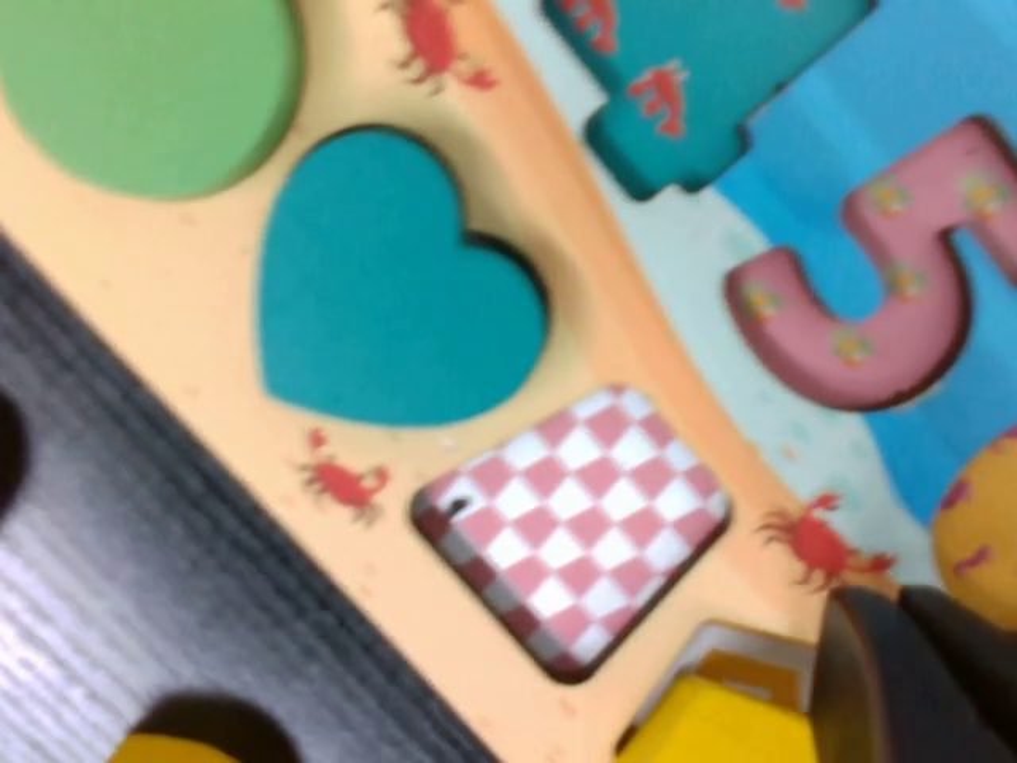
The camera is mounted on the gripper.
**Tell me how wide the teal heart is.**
3.2 cm

